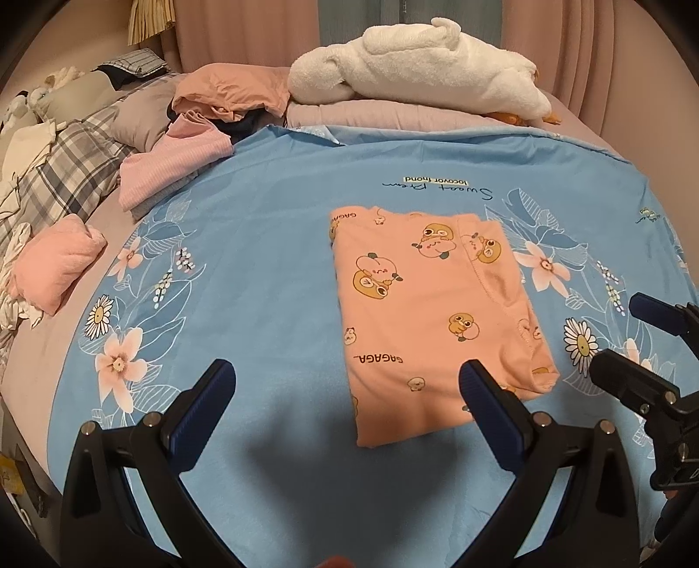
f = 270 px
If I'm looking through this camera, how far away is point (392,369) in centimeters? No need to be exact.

19

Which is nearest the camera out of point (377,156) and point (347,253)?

point (347,253)

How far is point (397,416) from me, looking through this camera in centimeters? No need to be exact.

17

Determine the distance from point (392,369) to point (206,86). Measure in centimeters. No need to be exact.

63

